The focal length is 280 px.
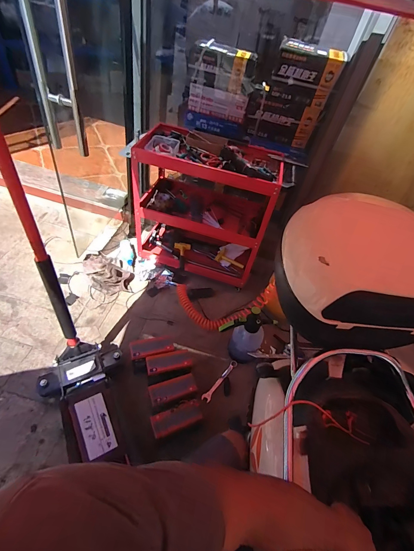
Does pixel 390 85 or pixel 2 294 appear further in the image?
pixel 2 294

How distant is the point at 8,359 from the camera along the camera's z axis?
1176mm

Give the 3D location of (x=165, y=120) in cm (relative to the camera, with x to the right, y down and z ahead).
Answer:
(-25.8, -95.3, 170.9)

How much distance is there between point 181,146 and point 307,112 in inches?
25.12

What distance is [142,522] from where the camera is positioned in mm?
208

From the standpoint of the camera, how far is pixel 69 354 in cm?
109.1

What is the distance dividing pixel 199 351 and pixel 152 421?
423 mm

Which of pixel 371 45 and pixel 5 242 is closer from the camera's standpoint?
pixel 371 45

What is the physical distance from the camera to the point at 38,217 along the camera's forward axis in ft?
5.628

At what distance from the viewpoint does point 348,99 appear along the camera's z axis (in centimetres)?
120.1

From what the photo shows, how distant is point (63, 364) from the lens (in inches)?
42.41

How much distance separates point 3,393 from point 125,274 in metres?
0.735

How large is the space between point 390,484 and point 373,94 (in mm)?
1448

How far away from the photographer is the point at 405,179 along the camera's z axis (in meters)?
1.464

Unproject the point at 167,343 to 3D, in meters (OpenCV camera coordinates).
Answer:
(-0.171, 0.295, 1.202)

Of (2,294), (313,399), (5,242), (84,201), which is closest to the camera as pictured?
(313,399)

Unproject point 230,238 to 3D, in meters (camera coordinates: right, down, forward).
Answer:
(0.120, -0.187, 1.396)

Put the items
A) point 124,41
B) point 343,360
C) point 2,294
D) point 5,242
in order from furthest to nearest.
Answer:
point 5,242 > point 2,294 > point 124,41 > point 343,360

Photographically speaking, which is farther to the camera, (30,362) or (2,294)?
(2,294)

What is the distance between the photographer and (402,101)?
1222 mm

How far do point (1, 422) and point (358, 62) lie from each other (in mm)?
1988

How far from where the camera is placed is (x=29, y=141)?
7.386 ft

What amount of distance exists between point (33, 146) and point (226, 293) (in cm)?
200.7
